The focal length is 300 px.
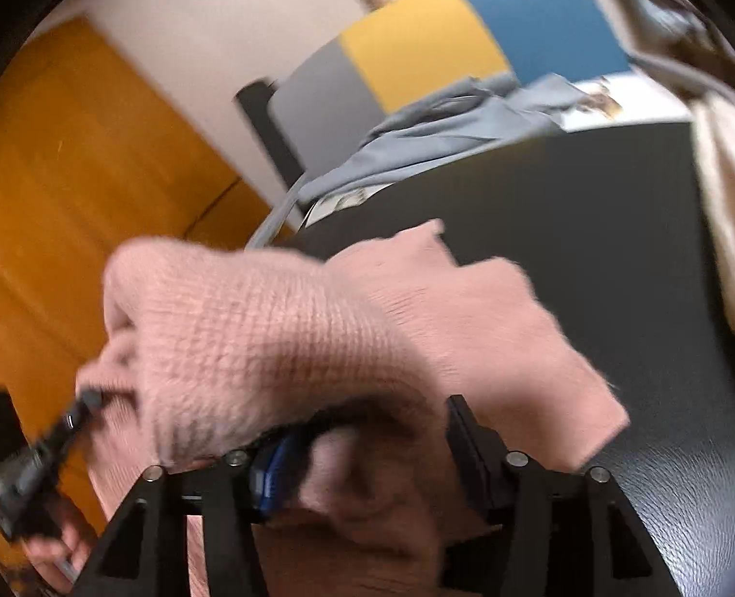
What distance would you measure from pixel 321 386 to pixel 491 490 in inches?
2.12

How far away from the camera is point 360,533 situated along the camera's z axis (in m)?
0.079

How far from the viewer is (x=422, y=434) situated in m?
0.097

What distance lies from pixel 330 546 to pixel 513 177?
28.4 cm

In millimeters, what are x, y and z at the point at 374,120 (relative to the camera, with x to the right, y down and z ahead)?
(20, -540, 782)

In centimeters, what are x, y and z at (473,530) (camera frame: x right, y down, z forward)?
(4.2, 9.2, 8.6)

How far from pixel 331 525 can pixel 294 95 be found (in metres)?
1.020

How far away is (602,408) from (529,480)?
6.5 centimetres

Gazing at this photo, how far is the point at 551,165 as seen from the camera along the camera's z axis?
0.205 metres

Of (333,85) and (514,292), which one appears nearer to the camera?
(514,292)

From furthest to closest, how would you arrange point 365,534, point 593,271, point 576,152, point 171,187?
1. point 171,187
2. point 576,152
3. point 593,271
4. point 365,534

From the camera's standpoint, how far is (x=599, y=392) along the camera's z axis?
0.093m

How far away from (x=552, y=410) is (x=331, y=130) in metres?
0.954

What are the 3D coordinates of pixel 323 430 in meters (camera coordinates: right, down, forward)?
(-0.014, 0.043, 0.089)

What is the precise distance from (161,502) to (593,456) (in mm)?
146

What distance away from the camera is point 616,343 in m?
0.100

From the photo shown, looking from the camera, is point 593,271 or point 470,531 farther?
point 593,271

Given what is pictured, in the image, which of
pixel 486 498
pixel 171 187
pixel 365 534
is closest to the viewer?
pixel 486 498

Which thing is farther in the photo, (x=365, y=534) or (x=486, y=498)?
(x=365, y=534)

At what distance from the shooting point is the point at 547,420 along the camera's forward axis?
100 millimetres

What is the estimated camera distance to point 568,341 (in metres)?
0.118

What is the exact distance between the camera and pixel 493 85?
0.546 m

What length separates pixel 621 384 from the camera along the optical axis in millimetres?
88
